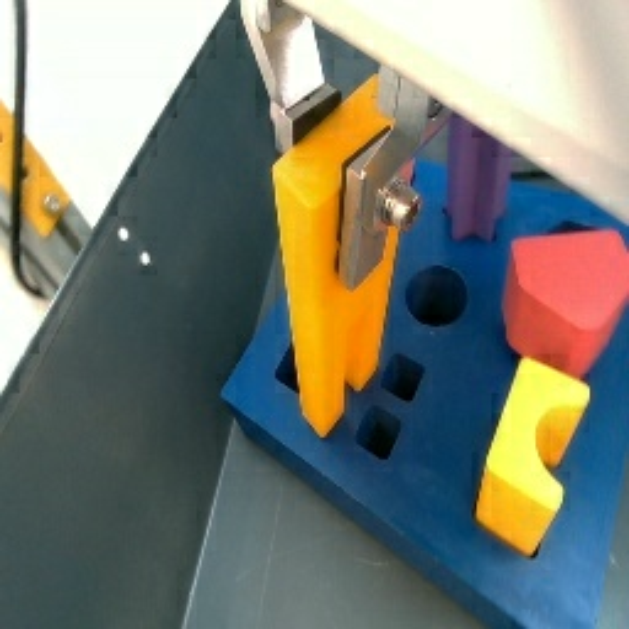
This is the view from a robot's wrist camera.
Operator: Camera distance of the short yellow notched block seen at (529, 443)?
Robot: About 16.3 cm.
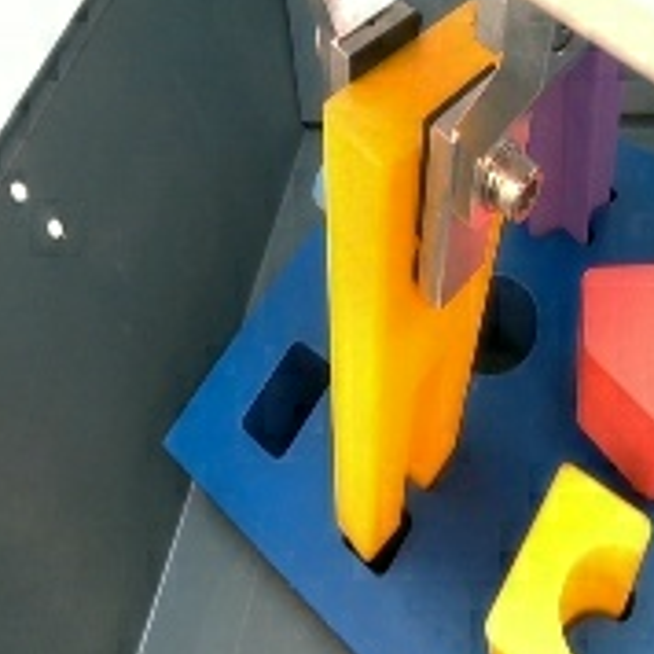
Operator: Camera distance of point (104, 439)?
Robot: About 29.6 cm.
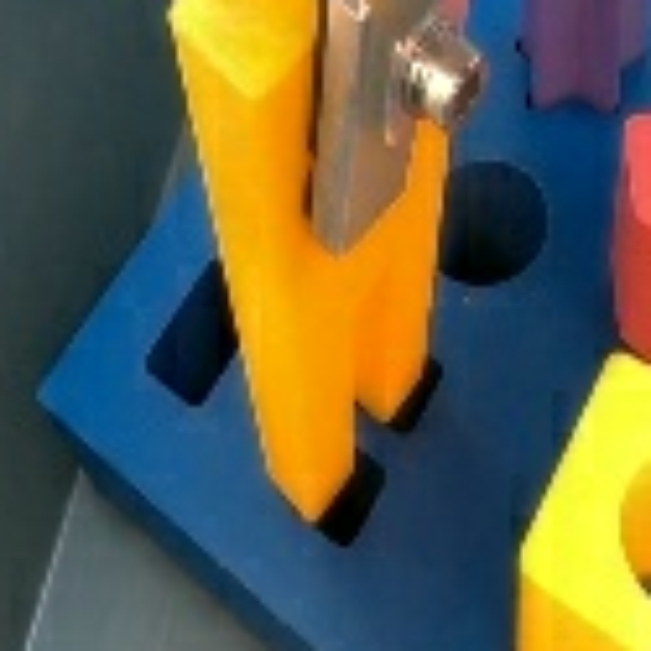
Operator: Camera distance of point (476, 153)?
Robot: About 30.4 cm.
